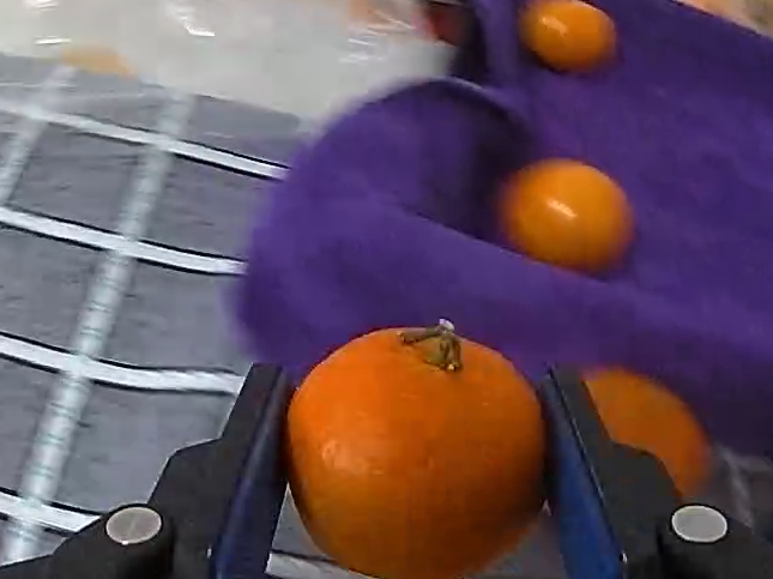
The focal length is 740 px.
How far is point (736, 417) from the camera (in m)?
0.169
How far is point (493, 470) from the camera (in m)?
0.094
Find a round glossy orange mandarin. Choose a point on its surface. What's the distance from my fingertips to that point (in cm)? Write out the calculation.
Where the fingertips would meet: at (412, 390), depth ≈ 13.1 cm
Round glossy orange mandarin: at (561, 211), depth ≈ 19.6 cm
Ahead = object depth - fingertip depth = 19.6 - 13.1 = 6.5 cm
Right of the fingertips ≈ 4.0 cm
Down from the fingertips ≈ -3.1 cm
Distance = sqrt(ahead^2 + right^2 + down^2) = sqrt(6.5^2 + 4.0^2 + (-3.1)^2) = 8.2 cm
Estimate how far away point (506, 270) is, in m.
0.162
